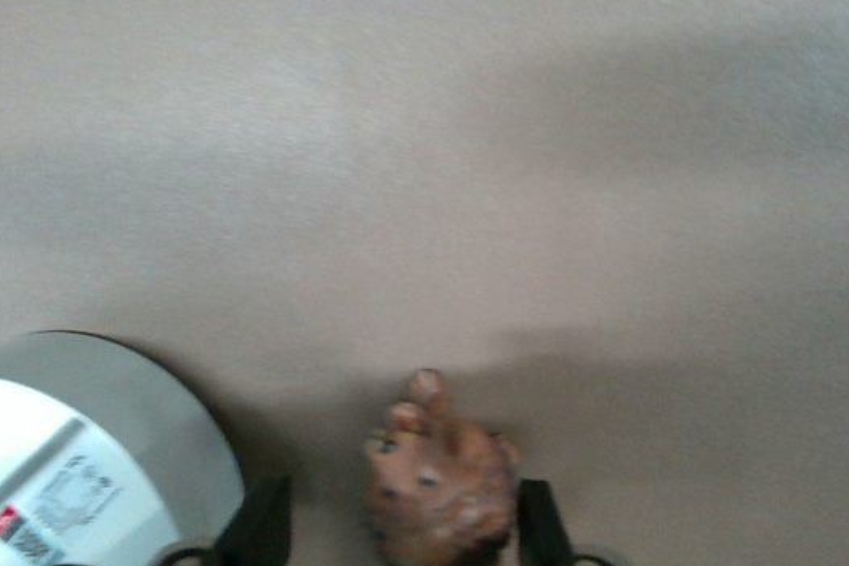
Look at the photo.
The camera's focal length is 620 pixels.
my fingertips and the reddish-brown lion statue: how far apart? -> About 4.6 cm straight-line.
